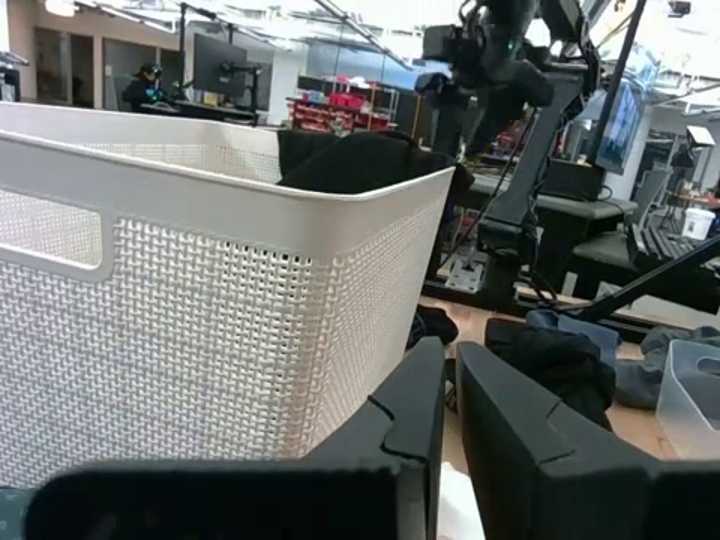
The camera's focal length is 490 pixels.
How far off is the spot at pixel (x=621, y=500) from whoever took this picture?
3.9 cm
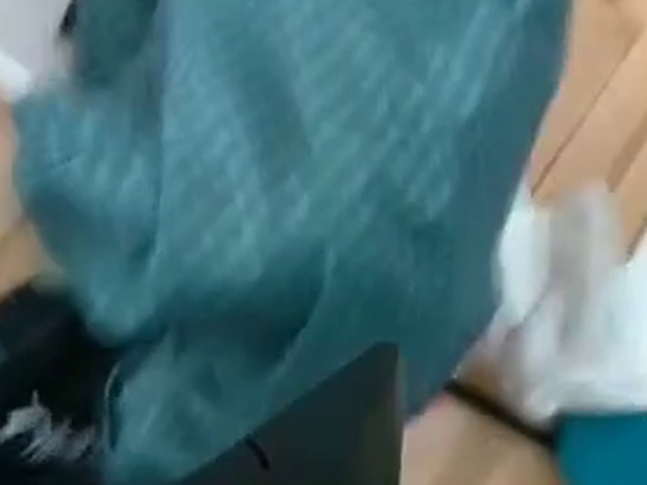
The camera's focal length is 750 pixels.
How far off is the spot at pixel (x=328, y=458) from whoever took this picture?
7.2 cm
